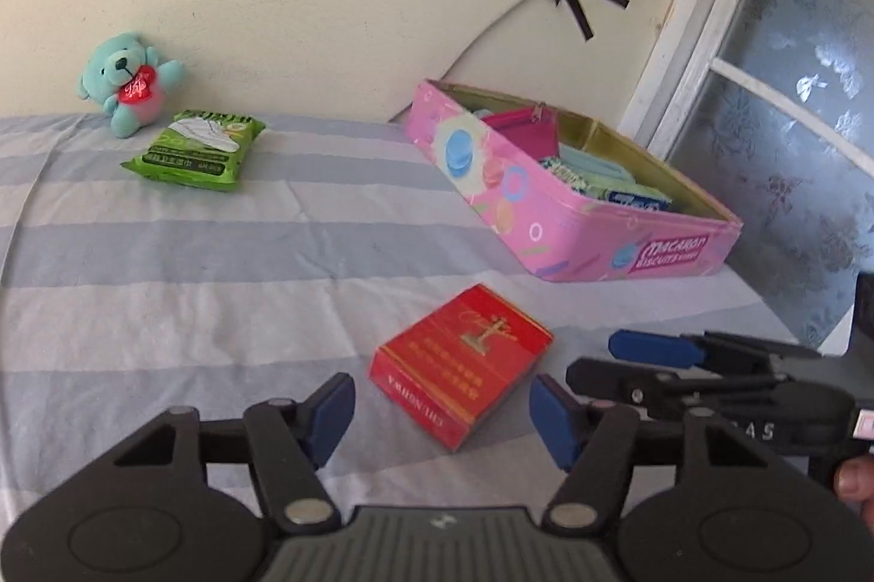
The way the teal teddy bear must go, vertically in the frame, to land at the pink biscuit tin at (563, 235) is down.
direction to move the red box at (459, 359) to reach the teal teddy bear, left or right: left
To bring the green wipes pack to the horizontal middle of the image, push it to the right.
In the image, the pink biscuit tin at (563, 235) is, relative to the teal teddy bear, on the right.
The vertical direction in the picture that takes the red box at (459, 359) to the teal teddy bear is up.
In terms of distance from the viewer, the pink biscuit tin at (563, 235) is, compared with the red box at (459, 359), farther.
